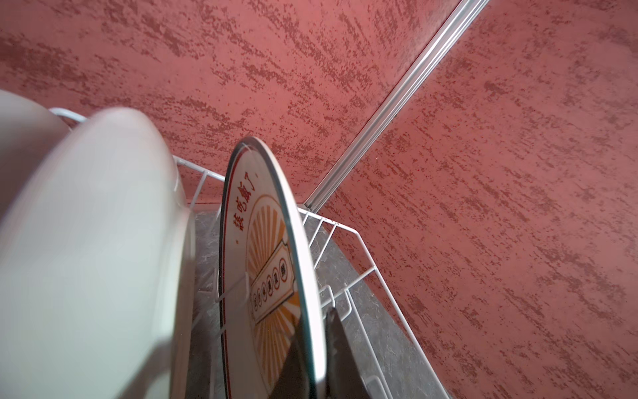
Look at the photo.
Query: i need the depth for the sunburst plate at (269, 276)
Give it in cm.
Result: I'd estimate 14.3 cm.
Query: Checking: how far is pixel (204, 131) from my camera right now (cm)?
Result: Somewhere near 28.0 cm.
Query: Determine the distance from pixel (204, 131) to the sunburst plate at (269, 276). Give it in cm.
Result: Roughly 21.3 cm in a straight line.
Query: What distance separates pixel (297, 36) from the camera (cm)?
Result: Looks like 27.1 cm.
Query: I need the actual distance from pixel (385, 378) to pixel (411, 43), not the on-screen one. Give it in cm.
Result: Roughly 54.8 cm in a straight line.
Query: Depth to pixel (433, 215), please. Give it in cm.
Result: It's about 49.5 cm away.
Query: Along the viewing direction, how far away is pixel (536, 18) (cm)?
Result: Somewhere near 41.7 cm.
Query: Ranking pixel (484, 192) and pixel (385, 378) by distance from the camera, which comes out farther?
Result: Pixel (484, 192) is the more distant one.
